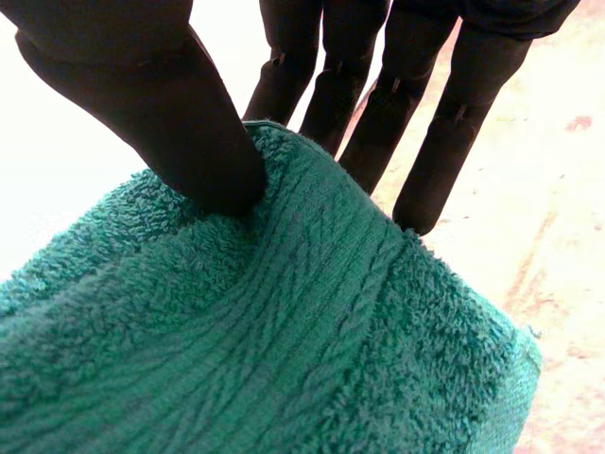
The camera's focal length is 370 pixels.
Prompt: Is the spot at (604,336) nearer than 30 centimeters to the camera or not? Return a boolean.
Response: false

